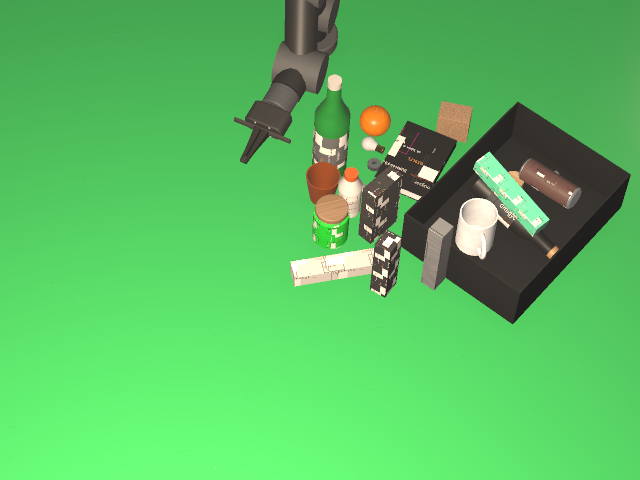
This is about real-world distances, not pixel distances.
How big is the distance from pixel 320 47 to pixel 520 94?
467mm

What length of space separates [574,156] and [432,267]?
0.442 metres

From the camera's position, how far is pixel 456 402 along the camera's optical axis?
3754 mm

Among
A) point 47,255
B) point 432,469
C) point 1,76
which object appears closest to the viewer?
point 432,469

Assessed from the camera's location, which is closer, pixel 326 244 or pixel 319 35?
pixel 326 244

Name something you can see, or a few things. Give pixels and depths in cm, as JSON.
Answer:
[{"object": "jar", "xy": [330, 221], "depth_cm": 386.7}]

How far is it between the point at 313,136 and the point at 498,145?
427mm

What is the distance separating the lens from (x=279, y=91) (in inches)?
155.29

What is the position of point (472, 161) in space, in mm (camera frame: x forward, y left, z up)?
(4020, -331, 170)

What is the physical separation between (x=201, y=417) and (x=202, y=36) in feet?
3.278

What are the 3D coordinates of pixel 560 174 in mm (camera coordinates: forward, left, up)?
(4086, -530, 144)

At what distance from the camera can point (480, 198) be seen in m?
3.918

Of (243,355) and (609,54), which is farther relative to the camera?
(609,54)

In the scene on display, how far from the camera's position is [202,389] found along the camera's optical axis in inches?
147.60

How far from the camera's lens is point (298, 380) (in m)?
3.769

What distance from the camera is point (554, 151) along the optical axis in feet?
13.354

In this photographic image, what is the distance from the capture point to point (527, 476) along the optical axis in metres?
3.665

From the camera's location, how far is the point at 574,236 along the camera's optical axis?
3.859 meters
